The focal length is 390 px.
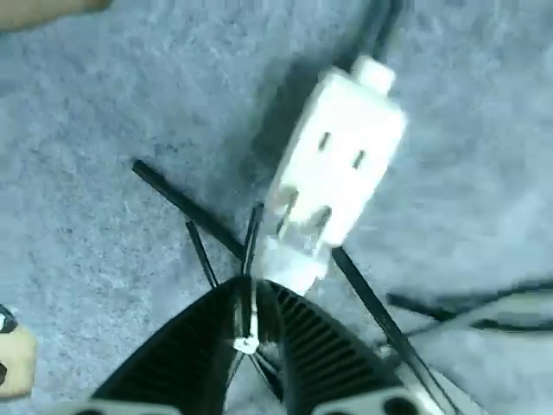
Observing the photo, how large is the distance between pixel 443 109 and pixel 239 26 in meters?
0.068

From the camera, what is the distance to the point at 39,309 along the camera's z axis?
0.630 feet

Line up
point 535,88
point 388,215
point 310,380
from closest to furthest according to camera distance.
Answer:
point 310,380 → point 535,88 → point 388,215

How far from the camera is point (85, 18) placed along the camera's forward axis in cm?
12.5

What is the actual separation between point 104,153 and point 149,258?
0.158ft

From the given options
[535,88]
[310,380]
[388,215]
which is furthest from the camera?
[388,215]

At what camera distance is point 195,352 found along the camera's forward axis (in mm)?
91

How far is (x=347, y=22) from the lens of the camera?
0.379ft

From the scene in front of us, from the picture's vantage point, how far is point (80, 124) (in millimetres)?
142

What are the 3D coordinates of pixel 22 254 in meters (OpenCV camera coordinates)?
(-0.120, 0.021, 0.177)

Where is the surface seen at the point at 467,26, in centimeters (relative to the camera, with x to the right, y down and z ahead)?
(5.2, -5.2, 11.2)

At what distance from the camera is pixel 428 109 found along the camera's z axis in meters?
0.123

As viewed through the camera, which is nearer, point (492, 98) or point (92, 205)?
point (492, 98)

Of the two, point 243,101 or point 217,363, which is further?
point 243,101

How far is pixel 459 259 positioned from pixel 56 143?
15.7 centimetres

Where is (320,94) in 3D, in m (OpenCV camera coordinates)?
(0.010, -0.033, 0.113)

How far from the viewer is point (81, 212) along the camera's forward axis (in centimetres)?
16.1

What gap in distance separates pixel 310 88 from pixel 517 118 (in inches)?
2.54

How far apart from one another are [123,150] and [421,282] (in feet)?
0.408

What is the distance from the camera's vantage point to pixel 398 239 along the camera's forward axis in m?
0.146

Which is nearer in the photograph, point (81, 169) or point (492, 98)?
point (492, 98)

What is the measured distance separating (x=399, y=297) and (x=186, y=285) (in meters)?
0.091

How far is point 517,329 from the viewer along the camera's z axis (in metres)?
0.157
